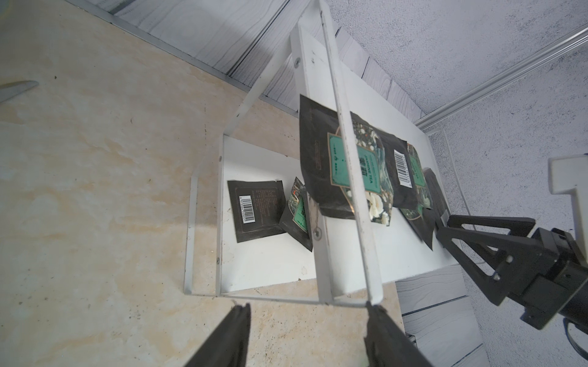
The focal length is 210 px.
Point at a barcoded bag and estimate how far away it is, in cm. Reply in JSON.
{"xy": [258, 199], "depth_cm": 29.5}
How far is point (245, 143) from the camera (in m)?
0.312
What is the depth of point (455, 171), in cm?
71.4
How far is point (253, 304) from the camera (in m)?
0.413
